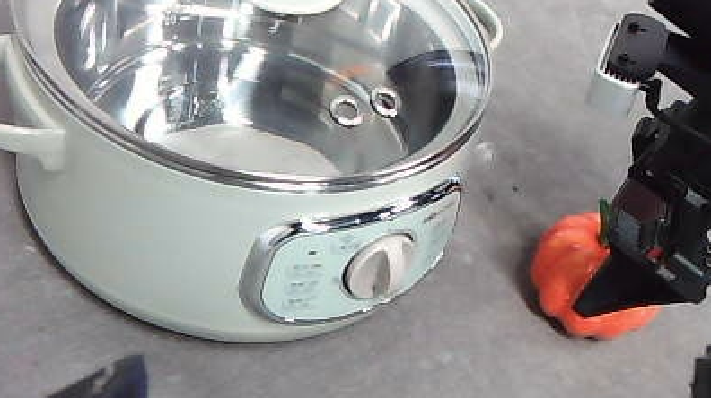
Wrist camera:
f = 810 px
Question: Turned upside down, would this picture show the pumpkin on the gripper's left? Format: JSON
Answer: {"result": "yes"}

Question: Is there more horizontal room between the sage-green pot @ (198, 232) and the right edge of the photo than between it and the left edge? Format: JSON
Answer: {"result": "yes"}

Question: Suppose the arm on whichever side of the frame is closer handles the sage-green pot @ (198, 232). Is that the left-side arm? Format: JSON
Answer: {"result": "yes"}

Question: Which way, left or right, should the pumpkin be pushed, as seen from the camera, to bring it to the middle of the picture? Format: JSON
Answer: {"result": "left"}

